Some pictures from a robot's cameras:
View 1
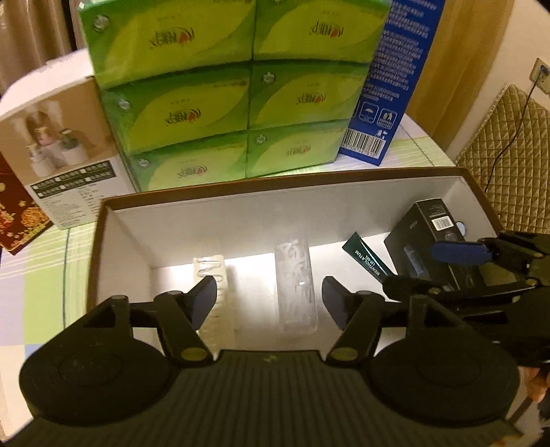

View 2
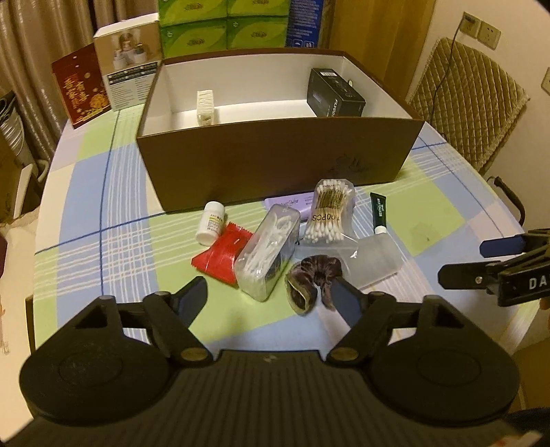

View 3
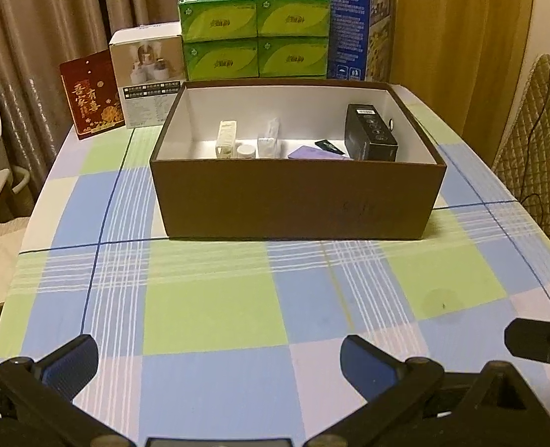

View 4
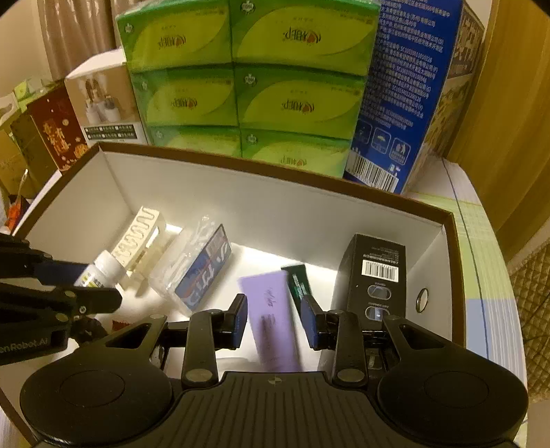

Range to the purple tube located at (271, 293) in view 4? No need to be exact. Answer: 239 millimeters
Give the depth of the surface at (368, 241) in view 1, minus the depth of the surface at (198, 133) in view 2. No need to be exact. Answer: 59 millimeters
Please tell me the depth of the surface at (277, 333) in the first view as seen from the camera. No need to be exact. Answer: 225 millimeters
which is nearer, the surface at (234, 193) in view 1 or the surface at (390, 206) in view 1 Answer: The surface at (234, 193) in view 1
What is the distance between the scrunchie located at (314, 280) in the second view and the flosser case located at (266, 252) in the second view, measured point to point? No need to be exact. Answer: 55 millimeters
